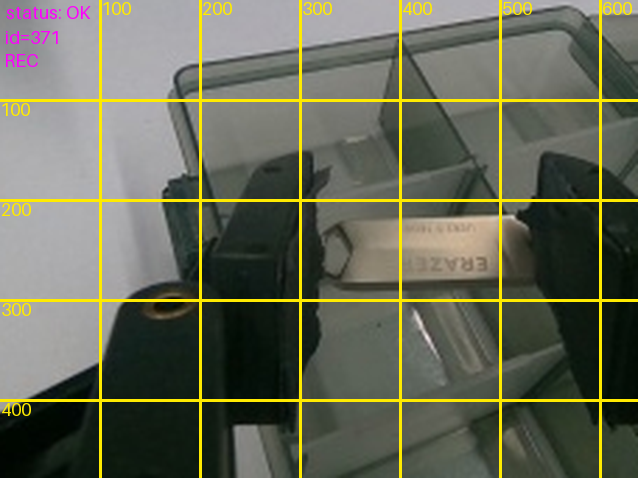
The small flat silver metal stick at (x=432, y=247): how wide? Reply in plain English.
The real-world width of the small flat silver metal stick at (x=432, y=247) is close to 10 mm.
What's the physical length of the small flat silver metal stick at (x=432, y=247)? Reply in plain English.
Measured along its longest side, the small flat silver metal stick at (x=432, y=247) is about 28 mm.
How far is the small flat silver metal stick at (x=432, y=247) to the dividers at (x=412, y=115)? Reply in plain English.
The small flat silver metal stick at (x=432, y=247) and the dividers at (x=412, y=115) are 91 mm apart.
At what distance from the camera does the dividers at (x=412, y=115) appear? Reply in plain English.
The dividers at (x=412, y=115) has a depth from the camera of 178 mm.
